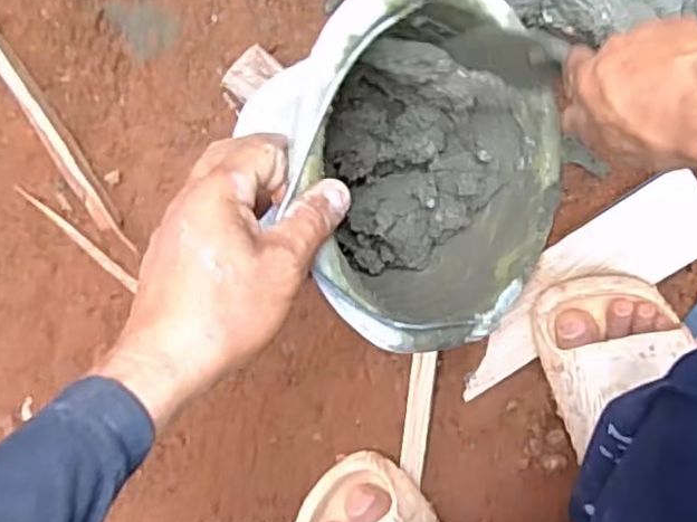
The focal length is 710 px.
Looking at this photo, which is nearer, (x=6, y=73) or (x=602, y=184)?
(x=602, y=184)

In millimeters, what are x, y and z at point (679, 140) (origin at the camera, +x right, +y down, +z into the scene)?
(167, -60, 330)

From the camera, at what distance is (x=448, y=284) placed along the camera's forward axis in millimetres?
545

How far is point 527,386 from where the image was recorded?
0.633 m

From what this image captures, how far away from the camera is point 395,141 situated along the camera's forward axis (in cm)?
56.9

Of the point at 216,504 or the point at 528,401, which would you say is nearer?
the point at 528,401

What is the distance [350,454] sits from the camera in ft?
2.161

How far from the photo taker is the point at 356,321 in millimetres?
439

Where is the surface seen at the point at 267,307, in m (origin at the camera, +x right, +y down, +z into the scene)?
(-0.034, 0.020, 0.350)

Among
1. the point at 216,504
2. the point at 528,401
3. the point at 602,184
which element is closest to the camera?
the point at 602,184

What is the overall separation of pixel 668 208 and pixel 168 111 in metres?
0.451

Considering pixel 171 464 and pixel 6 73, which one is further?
pixel 171 464

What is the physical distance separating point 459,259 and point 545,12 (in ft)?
0.712

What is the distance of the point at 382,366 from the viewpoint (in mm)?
643

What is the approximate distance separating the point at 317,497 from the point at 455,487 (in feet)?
0.387

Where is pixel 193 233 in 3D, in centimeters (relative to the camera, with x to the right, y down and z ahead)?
(-6.9, -1.6, 35.4)

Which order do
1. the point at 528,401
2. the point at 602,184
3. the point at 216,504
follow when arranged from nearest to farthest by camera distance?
the point at 602,184 < the point at 528,401 < the point at 216,504

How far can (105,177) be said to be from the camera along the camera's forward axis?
26.43 inches

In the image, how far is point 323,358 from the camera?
649mm

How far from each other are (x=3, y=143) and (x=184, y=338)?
43.8cm

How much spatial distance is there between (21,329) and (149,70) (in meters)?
0.256

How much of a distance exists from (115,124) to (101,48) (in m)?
0.073

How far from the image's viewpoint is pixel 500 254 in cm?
55.5
